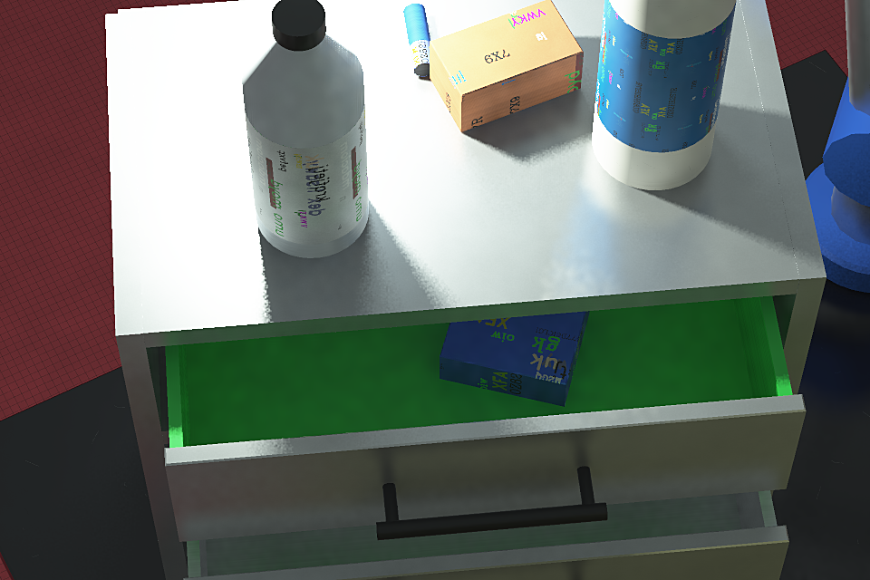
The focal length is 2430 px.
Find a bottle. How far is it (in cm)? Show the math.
Location: (306, 134)
Edge pixels: (247, 131), (365, 125)
Span in pixels = √((365 - 247)² + (131 - 125)²) = 118 px
Physical span ≈ 6.9 cm
Depth = focal length × physical span / span in pixels = 2430 × 6.9 / 118 = 142.1 cm
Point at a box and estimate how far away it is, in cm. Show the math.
Location: (516, 354)
Edge pixels: (448, 330), (576, 358)
Span in pixels = √((576 - 448)² + (358 - 330)²) = 131 px
Physical span ≈ 8.4 cm
Depth = focal length × physical span / span in pixels = 2430 × 8.4 / 131 = 155.8 cm
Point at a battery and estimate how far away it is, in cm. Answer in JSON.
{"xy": [418, 38], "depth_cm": 156.1}
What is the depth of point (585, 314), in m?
1.571
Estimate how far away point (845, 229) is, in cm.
204.6
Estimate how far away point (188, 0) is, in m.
3.218
